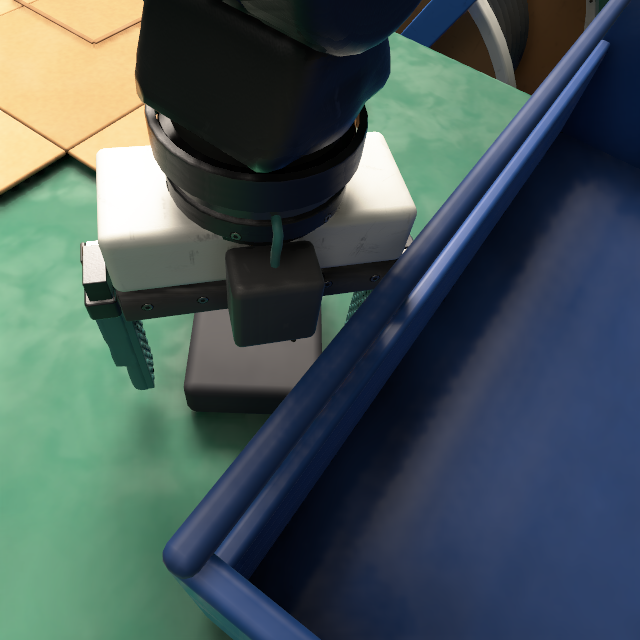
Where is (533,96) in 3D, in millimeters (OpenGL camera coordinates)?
(97, 101, -238)

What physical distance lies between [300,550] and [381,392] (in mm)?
99

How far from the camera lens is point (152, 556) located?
0.26 meters

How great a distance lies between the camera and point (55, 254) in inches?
13.72

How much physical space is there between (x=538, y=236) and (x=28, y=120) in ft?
1.31

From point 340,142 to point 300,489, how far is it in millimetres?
142

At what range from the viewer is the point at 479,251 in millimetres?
382

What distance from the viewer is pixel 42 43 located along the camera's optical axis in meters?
0.46

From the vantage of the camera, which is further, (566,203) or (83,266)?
(566,203)

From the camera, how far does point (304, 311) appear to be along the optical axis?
0.617 ft

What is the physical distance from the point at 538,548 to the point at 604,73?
1.219 ft

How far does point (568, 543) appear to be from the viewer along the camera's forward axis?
0.27 m

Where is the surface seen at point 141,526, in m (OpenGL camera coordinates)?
(-0.090, -0.104, -0.264)

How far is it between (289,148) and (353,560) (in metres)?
0.20

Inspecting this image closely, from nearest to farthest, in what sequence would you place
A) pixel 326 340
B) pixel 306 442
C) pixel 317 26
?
pixel 317 26 → pixel 306 442 → pixel 326 340

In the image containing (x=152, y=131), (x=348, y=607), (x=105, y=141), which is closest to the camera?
(x=152, y=131)

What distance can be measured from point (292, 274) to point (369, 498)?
150mm

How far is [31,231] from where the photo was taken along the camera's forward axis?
35.7 centimetres

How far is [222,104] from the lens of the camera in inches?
5.45

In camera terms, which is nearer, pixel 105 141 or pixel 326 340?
pixel 326 340

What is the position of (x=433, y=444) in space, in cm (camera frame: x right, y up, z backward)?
(6.4, -7.0, -29.6)

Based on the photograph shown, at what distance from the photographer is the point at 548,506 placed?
0.28m

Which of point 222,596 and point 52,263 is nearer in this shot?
point 222,596
